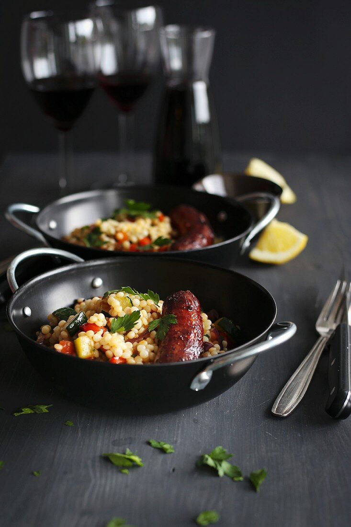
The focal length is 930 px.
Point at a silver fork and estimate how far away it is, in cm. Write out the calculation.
Location: (315, 353)
Edges: (281, 416), (344, 273)
Apparent span = sqrt((344 - 281)^2 + (416 - 273)^2) = 156 px
True span ≈ 12.3 cm
Distance from the camera = focal length * true span / apparent span = 930 * 12.3 / 156 = 73.3 cm
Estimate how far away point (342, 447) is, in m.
0.641
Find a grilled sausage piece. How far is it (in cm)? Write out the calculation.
Location: (184, 328)
Edges: (179, 361), (185, 291)
Apparent span = sqrt((185 - 179)^2 + (361 - 291)^2) = 70 px
True span ≈ 5.0 cm
Distance from the camera = focal length * true span / apparent span = 930 * 5.0 / 70 = 66.4 cm
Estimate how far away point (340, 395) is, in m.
0.657
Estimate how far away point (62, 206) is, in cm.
93.1
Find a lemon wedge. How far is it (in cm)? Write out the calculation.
Location: (278, 243)
Edges: (249, 256), (304, 234)
Apparent span = sqrt((304 - 249)^2 + (256 - 234)^2) = 59 px
True span ≈ 6.1 cm
Distance from the camera = focal length * true span / apparent span = 930 * 6.1 / 59 = 96.2 cm
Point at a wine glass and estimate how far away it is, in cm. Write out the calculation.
Location: (62, 71)
Edges: (58, 12), (66, 191)
Apparent span = sqrt((66 - 58)^2 + (191 - 12)^2) = 179 px
True span ≈ 19.8 cm
Distance from the camera = focal length * true span / apparent span = 930 * 19.8 / 179 = 102.9 cm
